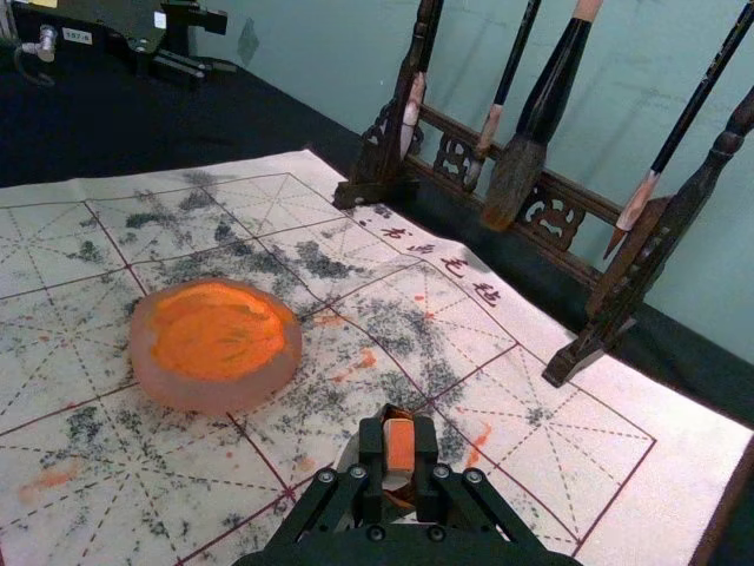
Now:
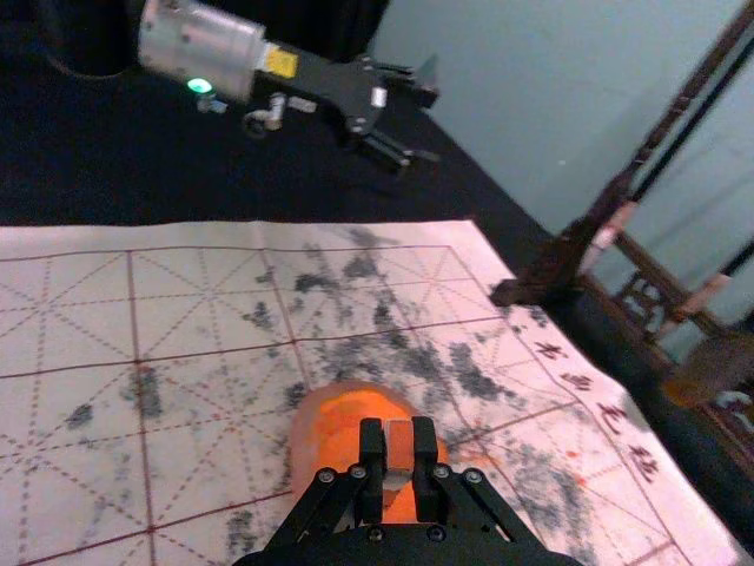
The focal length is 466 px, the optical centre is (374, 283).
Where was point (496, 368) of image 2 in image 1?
[344, 254]
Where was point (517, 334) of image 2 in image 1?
[363, 226]
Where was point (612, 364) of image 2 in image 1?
[454, 233]
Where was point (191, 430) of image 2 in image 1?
[15, 354]
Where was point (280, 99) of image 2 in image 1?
[48, 31]
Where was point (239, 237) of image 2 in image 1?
[56, 194]
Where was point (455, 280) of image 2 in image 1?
[297, 196]
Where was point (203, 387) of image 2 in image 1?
[26, 319]
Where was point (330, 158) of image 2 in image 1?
[154, 121]
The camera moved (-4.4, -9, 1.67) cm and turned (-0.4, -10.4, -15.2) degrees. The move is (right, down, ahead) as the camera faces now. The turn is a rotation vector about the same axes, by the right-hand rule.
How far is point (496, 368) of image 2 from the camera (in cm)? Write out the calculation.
Same point in image 1: (344, 254)
Lens distortion: small
With the camera's turn undone = (344, 254) rotated by (0.4, 10.4, 15.2) degrees = (437, 255)
Shift in y = 255 - 368 = -113 px
Pixels from centre = 255 - 283 = -28 px
Depth = (focal length * move down - pixels from centre * move ahead) / shift = (466 * (-9) - (-28) * 1.67) / (-113) = (-4194 - (-46.76)) / (-113) = -4147.24 / (-113) = 36.7 cm
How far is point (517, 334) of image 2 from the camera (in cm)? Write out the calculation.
Same point in image 1: (363, 226)
Lens distortion: small
With the camera's turn undone = (363, 226) rotated by (0.4, 10.4, 15.2) degrees = (463, 232)
Shift in y = 232 - 334 = -102 px
Pixels from centre = 232 - 283 = -51 px
Depth = (focal length * move down - pixels from centre * move ahead) / shift = (466 * (-9) - (-51) * 1.67) / (-102) = (-4194 - (-85.17)) / (-102) = -4108.83 / (-102) = 40.3 cm
